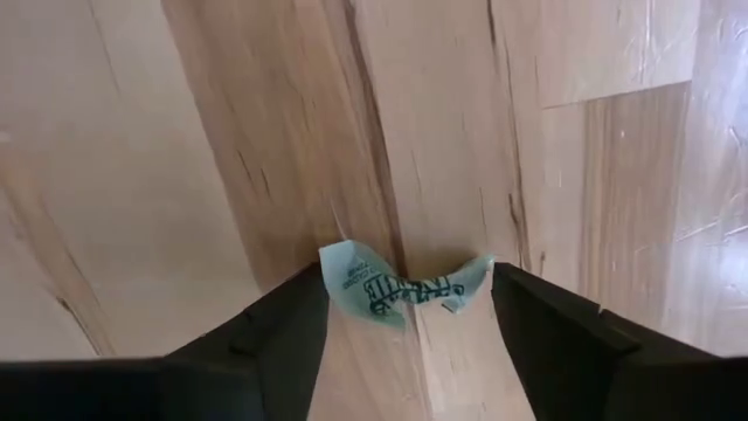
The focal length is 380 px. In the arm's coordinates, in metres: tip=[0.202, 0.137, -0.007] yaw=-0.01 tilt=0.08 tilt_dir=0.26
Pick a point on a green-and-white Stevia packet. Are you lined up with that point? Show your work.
Green-and-white Stevia packet: at (367, 290)
Spot straight below the gripper: (416, 276)
Error right in the image ~ -0.014 m
Error up in the image ~ -0.001 m
Image right, in the arm's axes = (cos(yaw), sin(yaw)) = (cos(-0.01), sin(-0.01)) = (1.000, -0.010)
Image up, in the arm's axes = (-sin(yaw), cos(yaw)) = (0.010, 1.000)
Move = error right * image right + error up * image up = -0.014 * (1.000, -0.010) + (-0.001) * (0.010, 1.000) = (-0.014, -0.001) m
Goal = tip + move = (0.202, 0.137) + (-0.014, -0.001) = (0.188, 0.136) m
Distance to move = sqrt((-0.014)**2 + (-0.001)**2) = 0.014 m
Lined up (within 0.02 m)? 0.014 < 0.02, so yes
